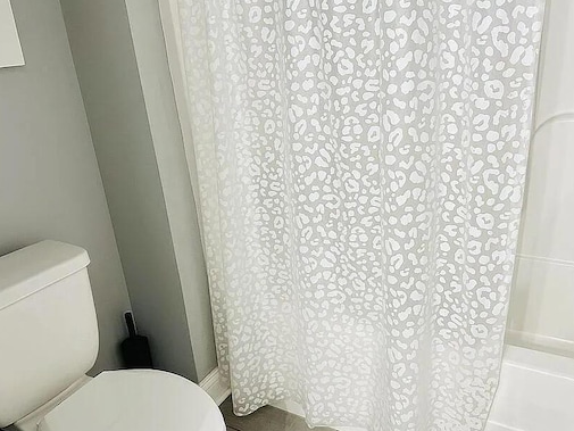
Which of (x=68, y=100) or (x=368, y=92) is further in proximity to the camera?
(x=68, y=100)

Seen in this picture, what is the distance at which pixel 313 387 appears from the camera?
170 centimetres

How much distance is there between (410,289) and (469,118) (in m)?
0.46

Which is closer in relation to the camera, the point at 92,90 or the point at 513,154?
the point at 513,154

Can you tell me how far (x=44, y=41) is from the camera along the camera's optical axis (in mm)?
1531

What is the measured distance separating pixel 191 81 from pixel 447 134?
77 centimetres

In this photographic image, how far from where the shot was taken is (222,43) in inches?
55.8

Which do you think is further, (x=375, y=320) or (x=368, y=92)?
(x=375, y=320)

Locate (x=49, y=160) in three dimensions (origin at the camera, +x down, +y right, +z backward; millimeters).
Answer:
(-167, -726, -1599)

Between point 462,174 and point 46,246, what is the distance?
1.18m

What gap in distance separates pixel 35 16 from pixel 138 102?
37 centimetres

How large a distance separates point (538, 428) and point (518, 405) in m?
0.07

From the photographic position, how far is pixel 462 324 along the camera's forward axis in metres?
1.38

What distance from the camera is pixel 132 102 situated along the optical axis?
1550 millimetres

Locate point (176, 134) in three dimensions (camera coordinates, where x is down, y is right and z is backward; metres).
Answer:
(-0.26, -0.35, -1.66)

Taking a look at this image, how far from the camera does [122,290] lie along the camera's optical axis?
1.90m

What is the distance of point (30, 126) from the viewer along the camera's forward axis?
1.54 meters

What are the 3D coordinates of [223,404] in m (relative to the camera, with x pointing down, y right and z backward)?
(0.74, -0.25, -2.01)

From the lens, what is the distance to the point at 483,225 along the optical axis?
1.26 meters

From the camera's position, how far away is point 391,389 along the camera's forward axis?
1440mm

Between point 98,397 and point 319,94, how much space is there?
101cm
